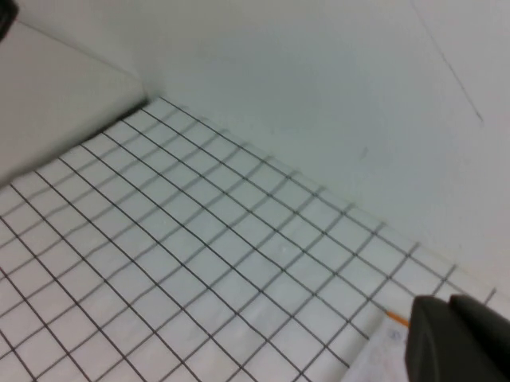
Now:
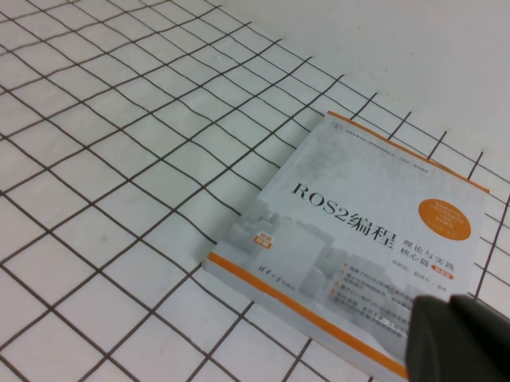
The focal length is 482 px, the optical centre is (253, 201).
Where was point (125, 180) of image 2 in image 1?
out of view
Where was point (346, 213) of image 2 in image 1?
out of view
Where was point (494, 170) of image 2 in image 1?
out of view
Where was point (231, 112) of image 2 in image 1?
[287, 320]
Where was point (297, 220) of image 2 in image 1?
out of view
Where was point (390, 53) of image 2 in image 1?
[461, 234]
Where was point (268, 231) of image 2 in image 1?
out of view
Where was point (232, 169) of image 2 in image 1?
out of view
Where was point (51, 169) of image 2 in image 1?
out of view
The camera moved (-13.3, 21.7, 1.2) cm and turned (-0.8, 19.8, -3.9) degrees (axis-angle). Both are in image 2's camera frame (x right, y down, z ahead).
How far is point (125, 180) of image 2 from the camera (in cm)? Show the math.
In image 1: out of view, so can't triangulate
Estimated depth ≈ 41.0 cm
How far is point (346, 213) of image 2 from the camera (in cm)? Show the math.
In image 1: out of view, so can't triangulate
Estimated depth ≈ 43.5 cm
